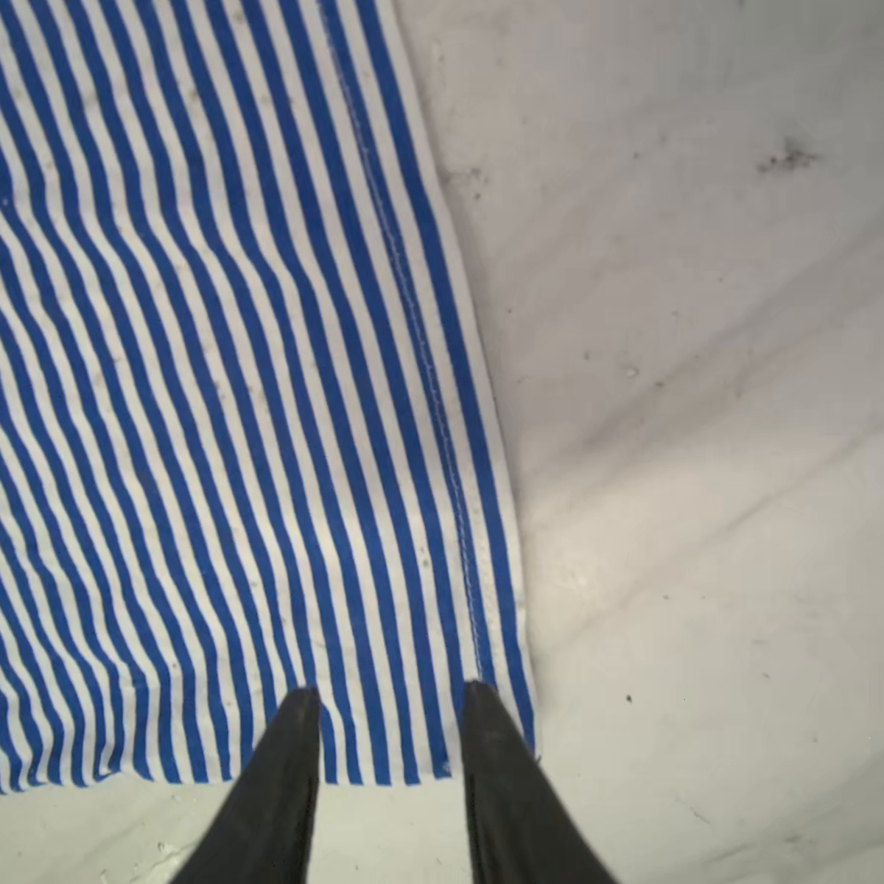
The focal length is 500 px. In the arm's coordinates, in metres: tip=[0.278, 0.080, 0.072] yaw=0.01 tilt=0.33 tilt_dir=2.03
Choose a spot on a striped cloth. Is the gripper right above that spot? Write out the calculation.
Striped cloth: pixel (96, 468)
Spot straight below the gripper: (407, 571)
Error right in the image ≈ -0.098 m
Error up in the image ≈ 0.028 m
Image right, in the arm's axes = (cos(yaw), sin(yaw)) = (cos(0.01), sin(0.01)) = (1.000, 0.010)
Image up, in the arm's axes = (-sin(yaw), cos(yaw)) = (-0.010, 1.000)
Move = error right * image right + error up * image up = -0.098 * (1.000, 0.010) + 0.028 * (-0.010, 1.000) = (-0.098, 0.027) m
Goal = tip + move = (0.278, 0.080) + (-0.098, 0.027) = (0.180, 0.107) m
Distance to move = sqrt((-0.098)^2 + 0.027^2) = 0.102 m
Lined up (within 0.02 m)? 0.102 >= 0.02, so no
